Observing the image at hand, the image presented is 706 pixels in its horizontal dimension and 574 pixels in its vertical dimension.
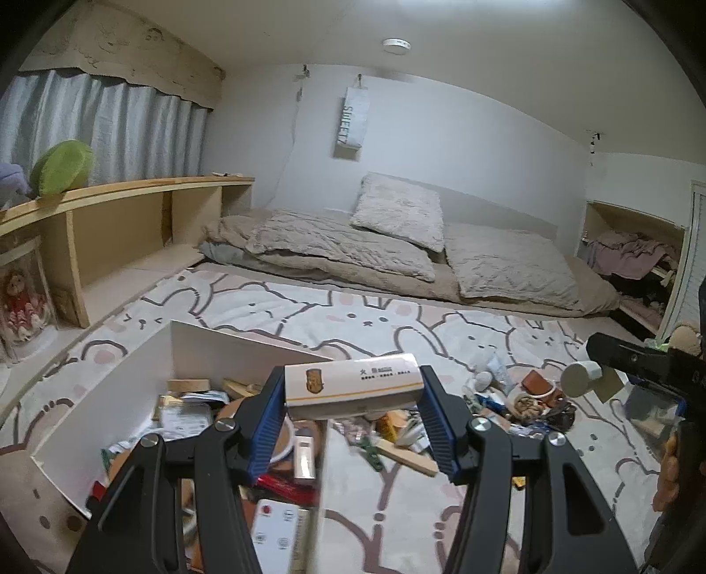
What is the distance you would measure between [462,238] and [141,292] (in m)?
1.189

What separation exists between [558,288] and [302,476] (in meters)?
1.210

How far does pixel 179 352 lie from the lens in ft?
1.181

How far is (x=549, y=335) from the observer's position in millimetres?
761

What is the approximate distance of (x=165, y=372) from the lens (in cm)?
33.9

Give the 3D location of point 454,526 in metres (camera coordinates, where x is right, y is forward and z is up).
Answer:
(0.129, 0.231, -0.274)

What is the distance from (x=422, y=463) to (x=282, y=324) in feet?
1.433

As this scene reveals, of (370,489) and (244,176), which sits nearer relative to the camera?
(370,489)

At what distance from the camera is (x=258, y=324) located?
2.001 ft

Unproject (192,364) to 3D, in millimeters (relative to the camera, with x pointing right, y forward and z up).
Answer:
(-247, 366, -95)

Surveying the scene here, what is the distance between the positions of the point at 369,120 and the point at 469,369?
1148 millimetres

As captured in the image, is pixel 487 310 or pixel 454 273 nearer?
pixel 487 310

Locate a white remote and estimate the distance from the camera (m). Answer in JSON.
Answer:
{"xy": [276, 530], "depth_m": 0.171}

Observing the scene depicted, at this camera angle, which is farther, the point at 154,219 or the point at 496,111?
the point at 496,111

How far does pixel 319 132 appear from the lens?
110.3 cm

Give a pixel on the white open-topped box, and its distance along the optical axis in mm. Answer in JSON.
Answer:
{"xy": [146, 375], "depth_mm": 287}

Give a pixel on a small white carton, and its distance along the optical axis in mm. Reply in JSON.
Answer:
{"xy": [353, 387], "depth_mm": 105}

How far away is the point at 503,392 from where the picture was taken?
495mm

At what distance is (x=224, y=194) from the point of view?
3.913 feet

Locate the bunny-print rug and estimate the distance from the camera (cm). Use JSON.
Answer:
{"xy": [353, 318], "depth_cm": 71.5}

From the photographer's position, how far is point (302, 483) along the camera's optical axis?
0.232 m
